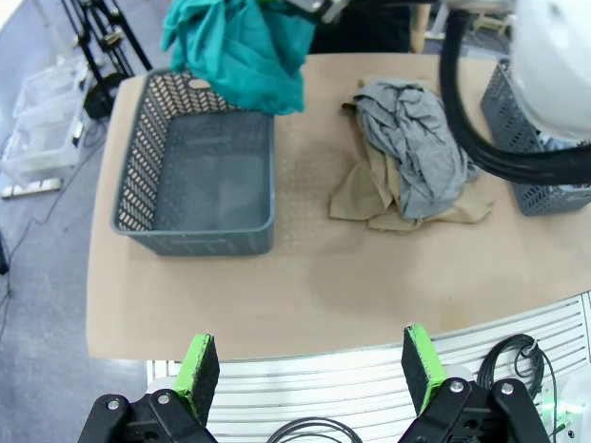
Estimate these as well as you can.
The camera is separated from the surface at [514, 357] by fifty-nine centimetres.
The camera is separated from the surface at [379, 386] by fifty-eight centimetres.
The camera is separated from the surface at [256, 134] by sixty-one centimetres.
The camera is separated from the surface at [56, 272] by one hundred thirty-nine centimetres.
The camera is separated from the surface at [280, 177] by fifty-nine centimetres.
